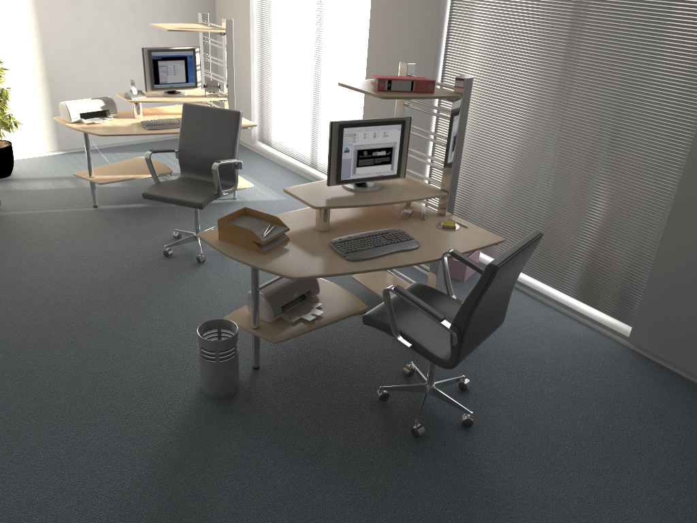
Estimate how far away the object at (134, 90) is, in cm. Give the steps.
Endpoints: (125, 93), (144, 93)
Physical size ≈ 16.5 cm
Apparent size = 144 − 125 = 19 px
Focal length ≈ 600 px
Depth = focal length × physical size / apparent size = 600 × 16.5 / 19 = 521.1 cm
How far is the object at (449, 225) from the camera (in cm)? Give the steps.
Endpoints: (437, 224), (459, 225)
Physical size ≈ 13.2 cm
Apparent size = √((459 − 437)² + (225 − 224)²) = 22 px
Depth = focal length × physical size / apparent size = 600 × 13.2 / 22 = 360.0 cm
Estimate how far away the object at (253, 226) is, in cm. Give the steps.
Endpoints: (221, 217), (283, 233)
Physical size ≈ 34.0 cm
Apparent size = √((283 − 221)² + (233 − 217)²) = 64 px
Depth = focal length × physical size / apparent size = 600 × 34.0 / 64 = 318.8 cm
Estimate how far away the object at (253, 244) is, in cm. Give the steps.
Endpoints: (218, 237), (288, 239)
Physical size ≈ 38.0 cm
Apparent size = √((288 − 218)² + (239 − 237)²) = 70 px
Depth = focal length × physical size / apparent size = 600 × 38.0 / 70 = 325.7 cm
